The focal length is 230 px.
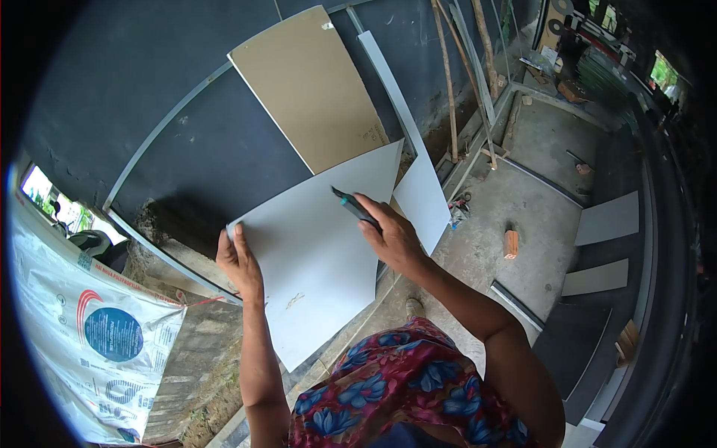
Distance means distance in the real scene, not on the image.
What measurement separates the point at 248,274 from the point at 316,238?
26.4 cm

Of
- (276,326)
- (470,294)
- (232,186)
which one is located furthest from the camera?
(232,186)

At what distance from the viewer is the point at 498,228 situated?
134.5cm

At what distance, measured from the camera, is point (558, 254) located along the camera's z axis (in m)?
1.17

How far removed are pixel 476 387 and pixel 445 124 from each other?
2.14 metres

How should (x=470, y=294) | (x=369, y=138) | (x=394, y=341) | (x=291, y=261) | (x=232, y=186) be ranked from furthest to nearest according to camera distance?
(x=369, y=138) > (x=232, y=186) > (x=291, y=261) > (x=394, y=341) > (x=470, y=294)

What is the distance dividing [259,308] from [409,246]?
25.0 centimetres

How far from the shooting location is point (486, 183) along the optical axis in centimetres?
146.9

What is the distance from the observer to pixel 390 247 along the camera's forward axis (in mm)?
339

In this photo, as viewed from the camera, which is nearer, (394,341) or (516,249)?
(394,341)

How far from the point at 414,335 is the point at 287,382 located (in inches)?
38.04

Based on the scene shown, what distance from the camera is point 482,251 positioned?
4.293 feet

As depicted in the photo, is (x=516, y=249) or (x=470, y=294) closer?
(x=470, y=294)

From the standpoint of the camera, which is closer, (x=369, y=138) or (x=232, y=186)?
(x=232, y=186)

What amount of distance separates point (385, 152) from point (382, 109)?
0.74m

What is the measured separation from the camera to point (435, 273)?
34.2cm

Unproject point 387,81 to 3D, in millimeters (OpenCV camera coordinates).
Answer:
(83, -549, 759)

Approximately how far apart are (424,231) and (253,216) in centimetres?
100.0

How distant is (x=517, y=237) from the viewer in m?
1.24

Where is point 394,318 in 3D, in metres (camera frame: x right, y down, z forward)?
(0.161, 0.529, 1.226)

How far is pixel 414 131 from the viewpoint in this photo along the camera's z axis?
3.147 feet

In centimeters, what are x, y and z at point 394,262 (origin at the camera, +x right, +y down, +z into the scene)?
(4.3, 5.6, 34.2)

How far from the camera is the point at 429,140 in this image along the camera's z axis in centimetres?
181.4
